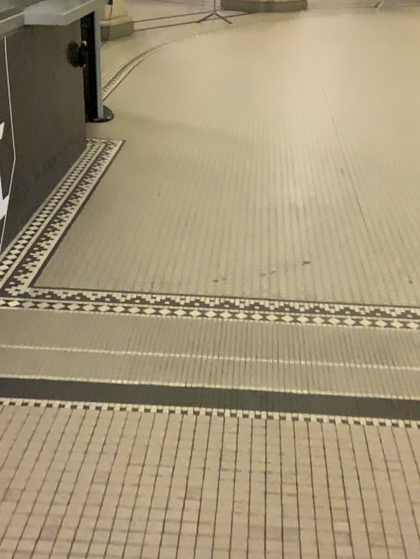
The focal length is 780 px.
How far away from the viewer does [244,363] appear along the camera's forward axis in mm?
2775

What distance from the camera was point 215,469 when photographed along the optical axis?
88.9 inches

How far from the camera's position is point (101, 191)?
442 cm

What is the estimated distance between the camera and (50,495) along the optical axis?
83.8 inches

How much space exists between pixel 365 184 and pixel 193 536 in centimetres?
309

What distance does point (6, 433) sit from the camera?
2.38 metres

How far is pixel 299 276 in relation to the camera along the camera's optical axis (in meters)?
3.48

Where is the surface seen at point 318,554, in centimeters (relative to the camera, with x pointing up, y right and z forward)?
(-69, 27, 195)

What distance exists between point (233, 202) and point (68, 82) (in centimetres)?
141

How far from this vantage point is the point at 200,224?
13.2 ft

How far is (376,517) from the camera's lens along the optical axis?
2.08m

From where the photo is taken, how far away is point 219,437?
2.40 metres

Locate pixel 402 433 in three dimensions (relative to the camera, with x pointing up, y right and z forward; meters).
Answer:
(-0.49, 0.61, 2.44)

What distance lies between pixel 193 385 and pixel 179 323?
440 mm

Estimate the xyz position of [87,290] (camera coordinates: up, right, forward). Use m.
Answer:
(-0.05, -0.52, 3.29)
